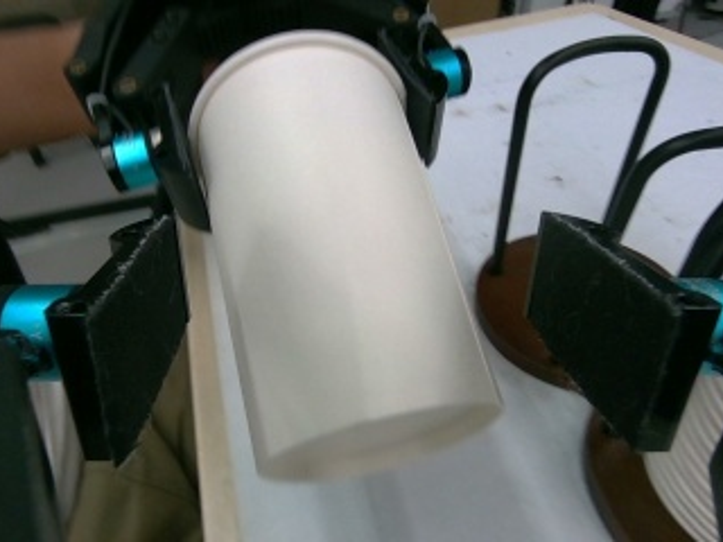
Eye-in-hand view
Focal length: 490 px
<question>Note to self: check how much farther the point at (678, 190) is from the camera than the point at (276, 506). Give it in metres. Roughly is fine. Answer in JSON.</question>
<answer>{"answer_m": 0.15}</answer>
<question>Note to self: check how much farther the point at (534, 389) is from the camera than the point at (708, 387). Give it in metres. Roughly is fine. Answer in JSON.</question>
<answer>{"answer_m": 0.08}</answer>
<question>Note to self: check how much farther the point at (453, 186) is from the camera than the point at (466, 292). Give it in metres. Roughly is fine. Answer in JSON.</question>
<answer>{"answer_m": 0.08}</answer>
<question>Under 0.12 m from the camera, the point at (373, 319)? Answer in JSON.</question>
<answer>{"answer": true}</answer>
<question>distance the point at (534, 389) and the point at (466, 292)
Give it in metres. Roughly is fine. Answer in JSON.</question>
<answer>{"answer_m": 0.07}</answer>
